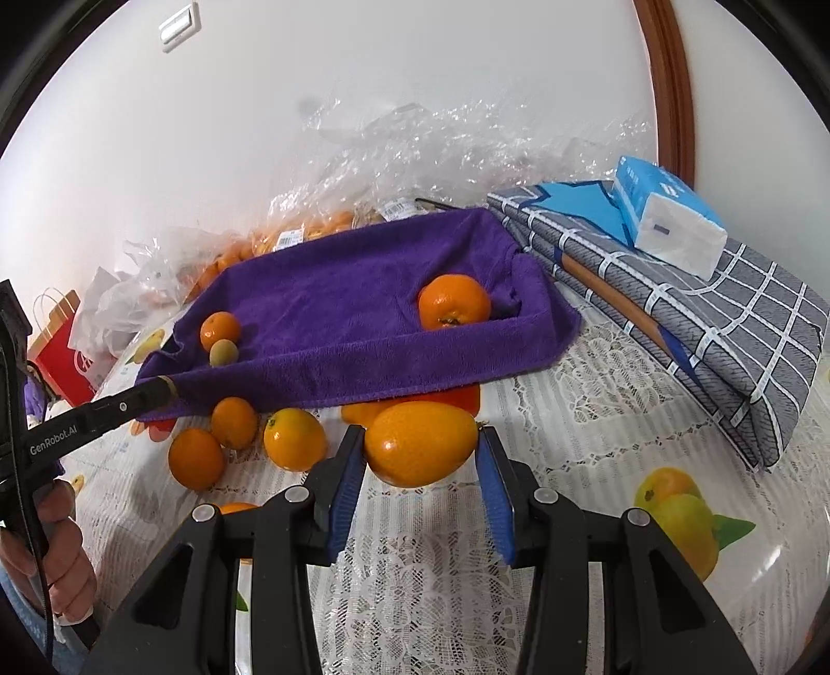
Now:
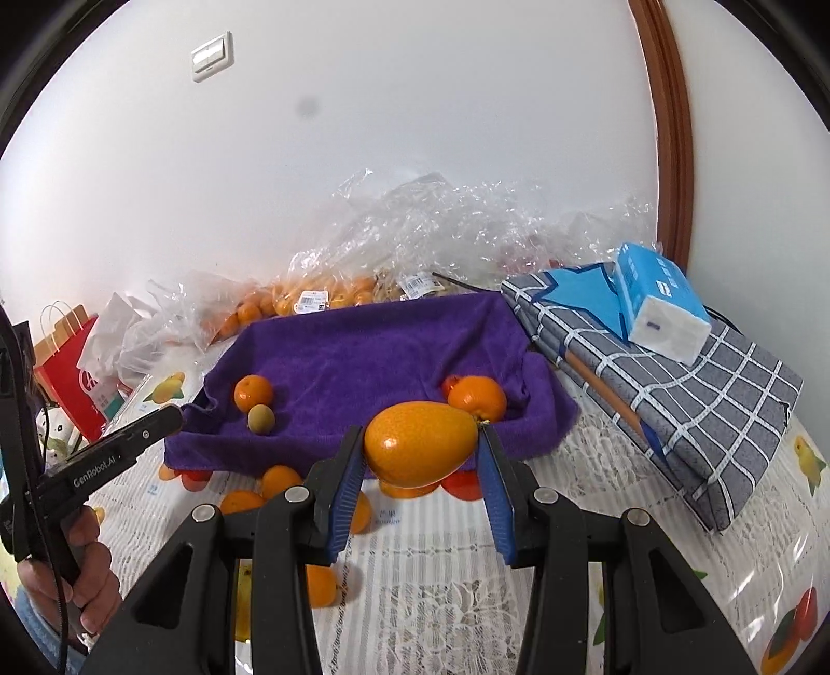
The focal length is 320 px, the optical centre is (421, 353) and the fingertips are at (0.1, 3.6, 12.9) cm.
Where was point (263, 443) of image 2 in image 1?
[218, 373]
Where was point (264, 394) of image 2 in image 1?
[230, 330]
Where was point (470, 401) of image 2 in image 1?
[443, 301]
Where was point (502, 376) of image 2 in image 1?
[488, 285]
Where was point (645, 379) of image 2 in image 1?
[658, 279]
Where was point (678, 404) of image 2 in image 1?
[701, 312]
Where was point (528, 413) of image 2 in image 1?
[519, 320]
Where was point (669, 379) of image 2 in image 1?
[687, 288]
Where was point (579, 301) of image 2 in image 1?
[575, 211]
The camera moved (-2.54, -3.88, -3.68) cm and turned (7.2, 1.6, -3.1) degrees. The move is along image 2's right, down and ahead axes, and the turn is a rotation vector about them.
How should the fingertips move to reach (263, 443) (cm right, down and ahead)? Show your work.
In image 1: (218, 373)
Lens distortion: too large to triangulate
Depth by eye ~ 21.2 cm
Right of the camera ~ -11.8 cm
Down from the camera ~ 6.7 cm
Offset = (right, down, depth) - fingertips = (-11.8, 6.7, 21.2) - (0.1, 3.6, 12.9) = (-11.9, 3.1, 8.3) cm
If I closed now, would that point be between the fingertips? no
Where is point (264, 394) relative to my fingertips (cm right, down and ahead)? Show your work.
In image 1: (230, 330)
Lens distortion: too large to triangulate
Depth by eye ~ 28.2 cm
Right of the camera ~ -15.2 cm
Down from the camera ~ 4.0 cm
Offset = (right, down, depth) - fingertips = (-15.2, 4.0, 28.2) - (0.1, 3.6, 12.9) = (-15.3, 0.4, 15.3) cm
If I closed now, would that point be between the fingertips? no
